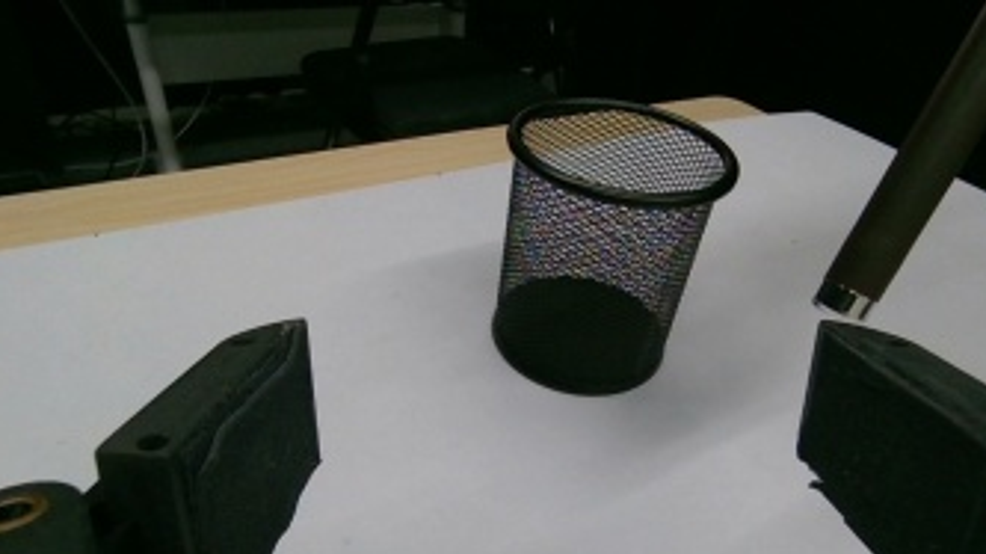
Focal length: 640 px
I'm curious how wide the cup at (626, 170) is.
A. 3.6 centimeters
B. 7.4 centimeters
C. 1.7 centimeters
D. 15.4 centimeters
B. 7.4 centimeters
